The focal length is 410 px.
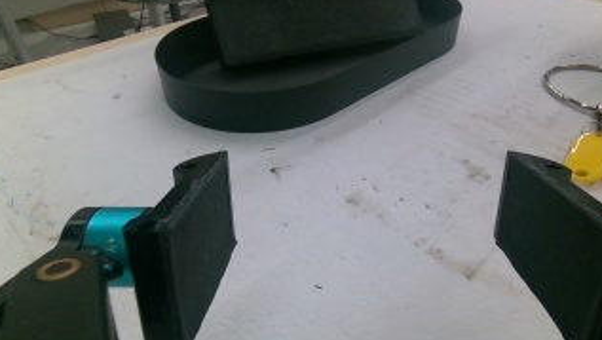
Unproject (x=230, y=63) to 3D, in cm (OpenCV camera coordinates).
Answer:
(-5.5, -8.4, 33.3)

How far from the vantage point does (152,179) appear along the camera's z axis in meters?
0.242

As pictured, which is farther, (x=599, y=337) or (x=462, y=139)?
(x=462, y=139)

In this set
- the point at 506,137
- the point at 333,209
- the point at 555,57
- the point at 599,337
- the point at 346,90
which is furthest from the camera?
the point at 555,57

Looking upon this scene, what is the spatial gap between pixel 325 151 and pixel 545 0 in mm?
408

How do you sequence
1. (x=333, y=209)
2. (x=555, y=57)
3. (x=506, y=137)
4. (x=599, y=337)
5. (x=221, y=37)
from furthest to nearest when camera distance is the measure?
(x=555, y=57) > (x=221, y=37) > (x=506, y=137) > (x=333, y=209) > (x=599, y=337)

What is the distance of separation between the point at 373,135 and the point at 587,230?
0.651 ft

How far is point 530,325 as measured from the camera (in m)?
0.159

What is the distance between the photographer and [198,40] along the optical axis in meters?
0.360

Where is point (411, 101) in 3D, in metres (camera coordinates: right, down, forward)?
(0.082, -0.051, 0.301)

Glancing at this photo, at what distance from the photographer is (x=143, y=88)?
1.082 ft

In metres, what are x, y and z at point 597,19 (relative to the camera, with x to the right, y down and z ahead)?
(0.323, -0.164, 0.427)

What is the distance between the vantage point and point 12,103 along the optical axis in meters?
0.319

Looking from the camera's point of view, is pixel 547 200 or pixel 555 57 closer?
pixel 547 200

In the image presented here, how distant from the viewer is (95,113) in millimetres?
303

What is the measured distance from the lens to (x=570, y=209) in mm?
77

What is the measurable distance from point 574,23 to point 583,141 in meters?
0.255

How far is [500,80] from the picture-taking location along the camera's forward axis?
323 mm

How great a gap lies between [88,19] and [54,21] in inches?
6.09

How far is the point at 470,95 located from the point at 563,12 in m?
0.253

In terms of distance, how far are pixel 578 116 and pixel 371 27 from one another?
0.592ft

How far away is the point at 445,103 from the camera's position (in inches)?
11.71

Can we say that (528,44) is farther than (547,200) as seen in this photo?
Yes
